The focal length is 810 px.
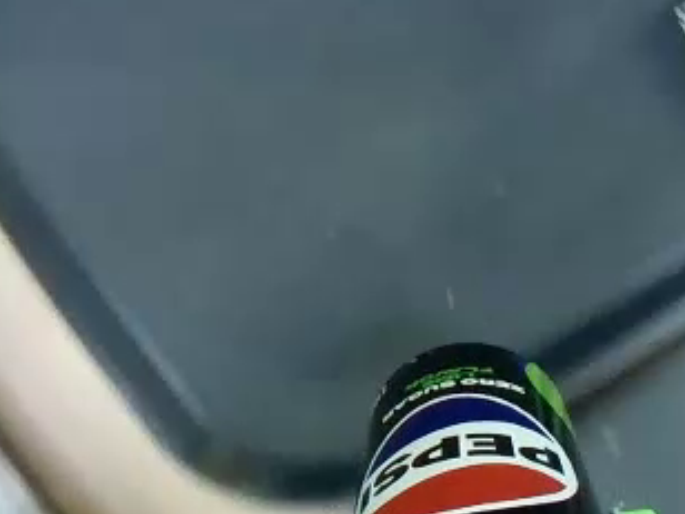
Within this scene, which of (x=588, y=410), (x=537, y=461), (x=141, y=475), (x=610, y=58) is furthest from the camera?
(x=141, y=475)

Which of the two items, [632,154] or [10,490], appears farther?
[10,490]

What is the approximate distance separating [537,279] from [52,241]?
0.16 metres

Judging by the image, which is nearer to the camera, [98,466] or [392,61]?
[392,61]

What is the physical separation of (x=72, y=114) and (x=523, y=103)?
0.468ft

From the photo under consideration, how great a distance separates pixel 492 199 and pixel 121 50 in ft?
0.41

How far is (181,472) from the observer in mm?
277

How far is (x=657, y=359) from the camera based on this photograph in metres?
0.24

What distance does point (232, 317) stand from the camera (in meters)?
0.26

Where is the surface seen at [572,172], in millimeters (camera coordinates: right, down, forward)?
(68, -26, 234)

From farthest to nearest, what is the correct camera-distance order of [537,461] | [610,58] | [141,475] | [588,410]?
1. [141,475]
2. [588,410]
3. [610,58]
4. [537,461]

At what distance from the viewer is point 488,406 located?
0.503 ft

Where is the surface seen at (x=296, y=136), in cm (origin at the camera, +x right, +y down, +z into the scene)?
(-1.4, -3.6, 24.3)

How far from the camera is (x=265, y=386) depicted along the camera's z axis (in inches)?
10.32

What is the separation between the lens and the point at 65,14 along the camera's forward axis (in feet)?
0.80

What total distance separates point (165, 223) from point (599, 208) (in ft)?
0.44

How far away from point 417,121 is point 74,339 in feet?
0.45

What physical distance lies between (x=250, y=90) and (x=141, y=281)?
72 millimetres

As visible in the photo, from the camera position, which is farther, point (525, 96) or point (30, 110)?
point (30, 110)

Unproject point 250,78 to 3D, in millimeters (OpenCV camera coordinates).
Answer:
(-29, -54, 241)

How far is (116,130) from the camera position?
0.822 feet

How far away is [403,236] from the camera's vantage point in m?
0.24

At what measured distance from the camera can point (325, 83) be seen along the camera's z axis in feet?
0.78
